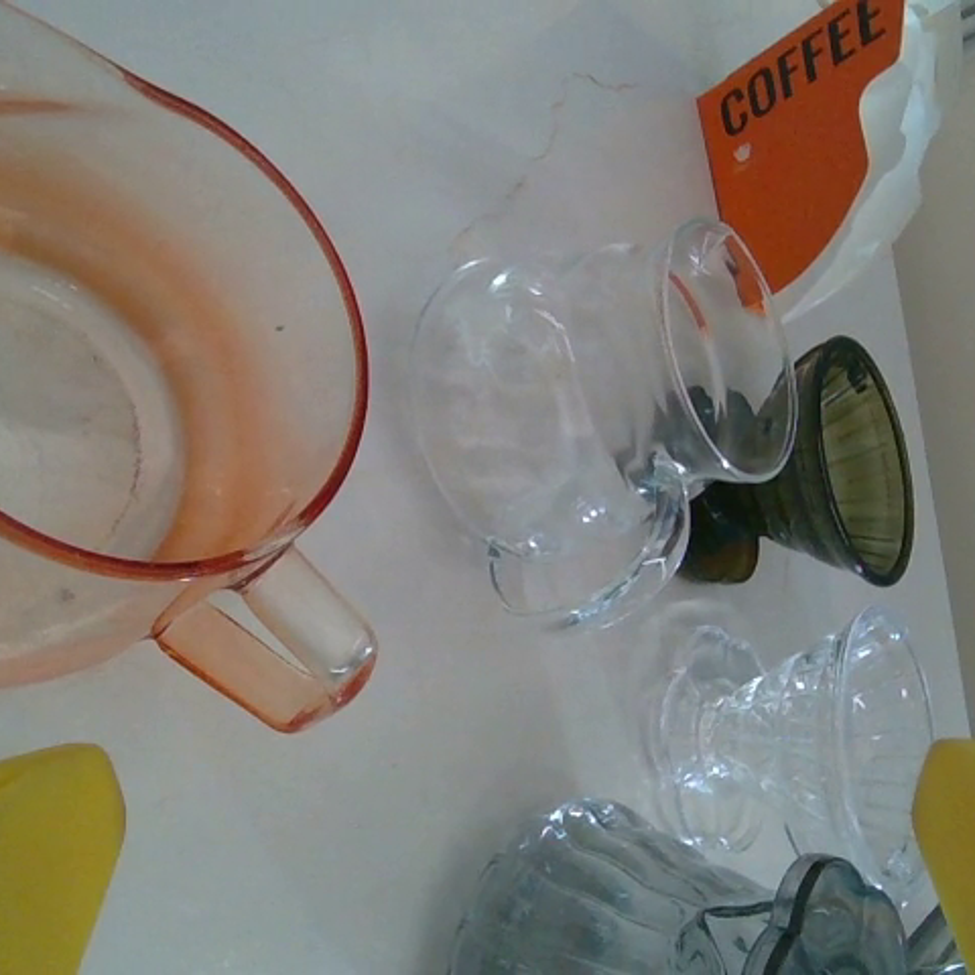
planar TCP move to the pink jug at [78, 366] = Left by 102 mm, up by 17 mm.
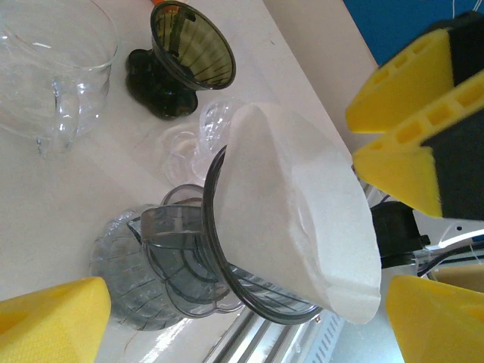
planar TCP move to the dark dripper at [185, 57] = Left by 73 mm, up by 52 mm.
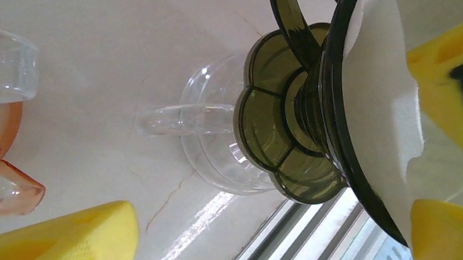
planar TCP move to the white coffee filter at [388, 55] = Right by 31 mm, up by 44 mm.
